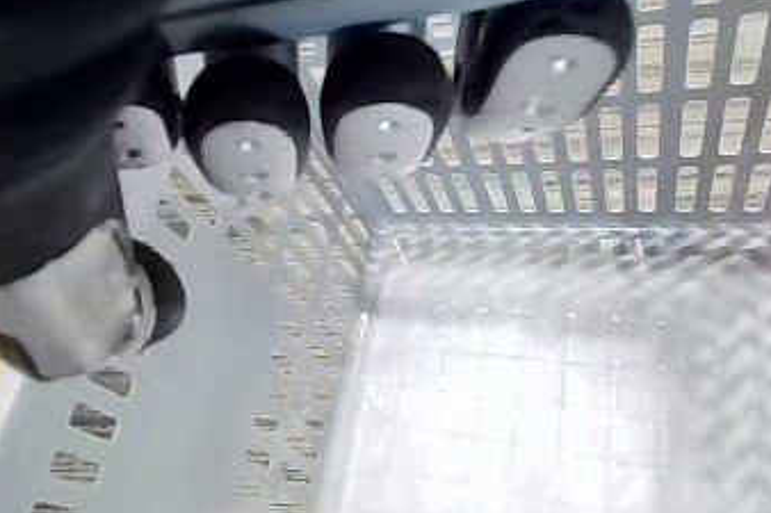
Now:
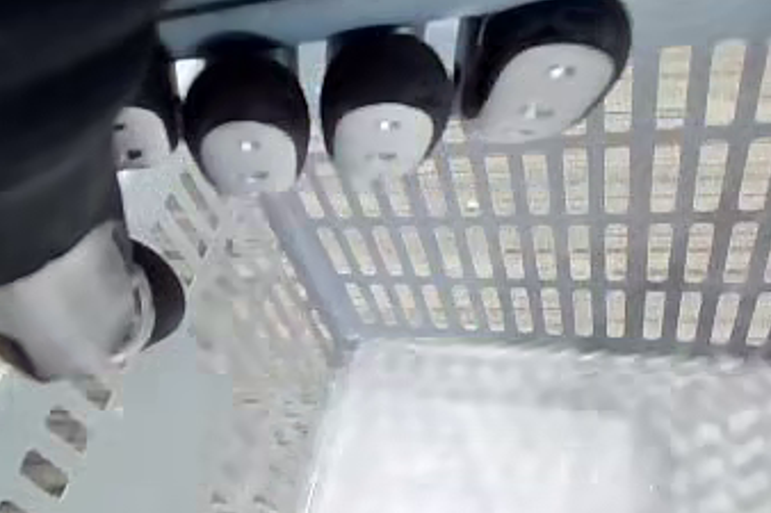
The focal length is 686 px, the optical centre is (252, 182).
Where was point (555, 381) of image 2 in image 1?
[585, 281]
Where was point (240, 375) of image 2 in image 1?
[276, 273]
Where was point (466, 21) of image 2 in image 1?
on the gripper
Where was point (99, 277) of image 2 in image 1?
on the gripper
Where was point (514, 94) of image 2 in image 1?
on the gripper
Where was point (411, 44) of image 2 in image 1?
on the gripper
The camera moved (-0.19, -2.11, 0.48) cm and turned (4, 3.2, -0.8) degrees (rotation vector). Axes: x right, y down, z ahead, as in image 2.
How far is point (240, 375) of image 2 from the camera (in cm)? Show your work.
Match in image 1: (276, 273)
Lens distortion: small
Without the rotation = (276, 273) rotated by (-4, -3.2, 0.8) degrees = (236, 322)
Disparity in y = 322 - 375 = -53 px
Pixels from centre = 322 - 182 = 140 px
Depth = (focal length * move down - pixels from centre * move ahead) / disparity = (686 * (-2.11) - 140 * 0.48) / (-53) = (-1447.46 - 67.2) / (-53) = -1514.66 / (-53) = 28.6 cm
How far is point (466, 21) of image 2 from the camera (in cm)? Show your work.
Match in image 1: it moves with the camera, so can't triangulate
Estimated depth ≈ 8.3 cm
